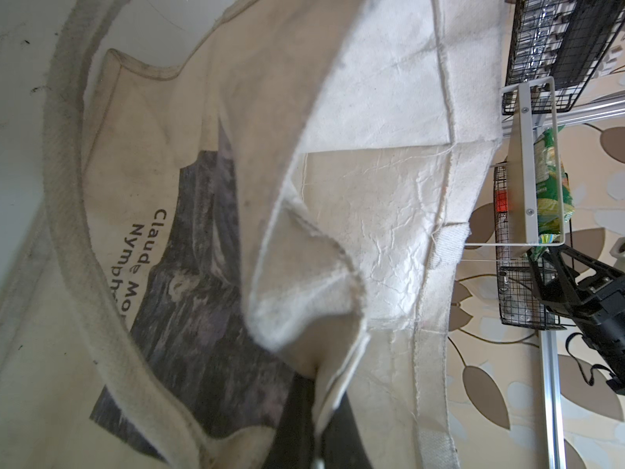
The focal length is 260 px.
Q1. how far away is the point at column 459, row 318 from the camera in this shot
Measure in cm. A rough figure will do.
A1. 73 cm

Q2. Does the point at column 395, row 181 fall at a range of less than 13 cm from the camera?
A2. Nope

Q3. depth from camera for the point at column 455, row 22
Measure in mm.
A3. 138 mm

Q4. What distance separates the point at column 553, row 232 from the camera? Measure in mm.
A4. 319 mm

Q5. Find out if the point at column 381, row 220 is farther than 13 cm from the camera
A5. Yep

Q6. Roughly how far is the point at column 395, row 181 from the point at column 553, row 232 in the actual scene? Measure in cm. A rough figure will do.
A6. 25 cm

